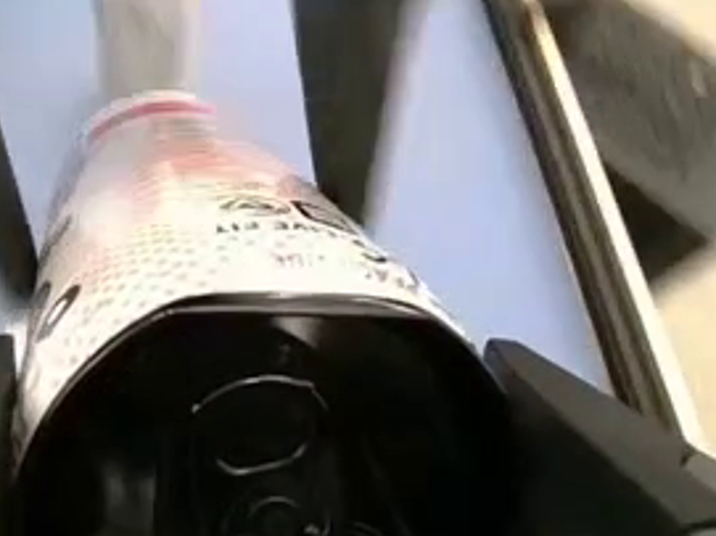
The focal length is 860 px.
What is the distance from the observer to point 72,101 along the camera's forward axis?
0.50 meters

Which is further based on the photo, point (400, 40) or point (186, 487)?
point (400, 40)

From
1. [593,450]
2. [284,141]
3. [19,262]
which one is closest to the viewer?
[593,450]

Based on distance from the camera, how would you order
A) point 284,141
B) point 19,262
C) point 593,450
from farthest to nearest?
point 284,141, point 19,262, point 593,450

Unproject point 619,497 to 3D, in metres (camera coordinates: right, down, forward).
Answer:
(0.021, 0.019, 0.076)

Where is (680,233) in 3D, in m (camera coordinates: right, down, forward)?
(0.337, -0.039, 1.002)

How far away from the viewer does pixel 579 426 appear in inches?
3.36

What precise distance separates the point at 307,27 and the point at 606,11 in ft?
3.17

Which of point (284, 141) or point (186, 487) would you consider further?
point (284, 141)

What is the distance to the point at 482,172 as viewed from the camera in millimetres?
573

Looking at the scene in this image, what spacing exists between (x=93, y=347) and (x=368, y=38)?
0.321ft

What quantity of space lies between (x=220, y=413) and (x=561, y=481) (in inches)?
1.27

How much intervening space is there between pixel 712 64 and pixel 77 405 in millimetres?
1118

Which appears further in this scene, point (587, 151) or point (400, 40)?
point (587, 151)

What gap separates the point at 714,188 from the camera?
1012 millimetres

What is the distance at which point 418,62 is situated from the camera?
1.963 feet

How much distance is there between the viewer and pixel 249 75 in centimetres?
55.1

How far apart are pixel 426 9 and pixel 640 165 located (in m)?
0.45

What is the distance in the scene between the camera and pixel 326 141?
171 millimetres

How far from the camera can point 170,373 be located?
3.28 inches

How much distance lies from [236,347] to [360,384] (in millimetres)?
13

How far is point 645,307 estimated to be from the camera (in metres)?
0.55

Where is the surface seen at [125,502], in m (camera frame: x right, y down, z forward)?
(-0.023, 0.023, 0.083)
